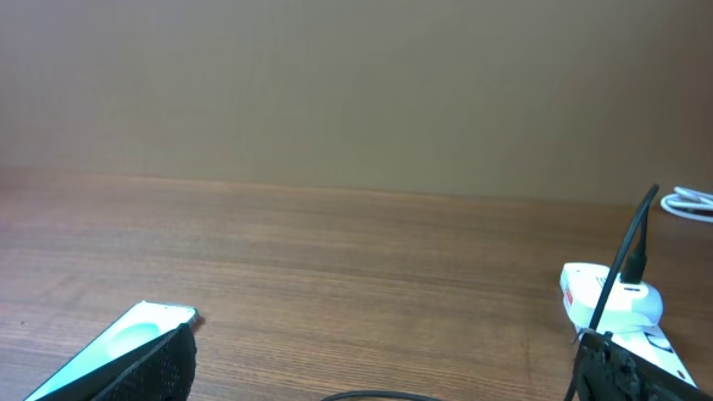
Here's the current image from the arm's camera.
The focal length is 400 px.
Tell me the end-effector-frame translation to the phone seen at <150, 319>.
0.217 m left, then 0.174 m down, then 0.210 m forward.
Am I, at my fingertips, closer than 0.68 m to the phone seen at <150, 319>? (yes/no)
Yes.
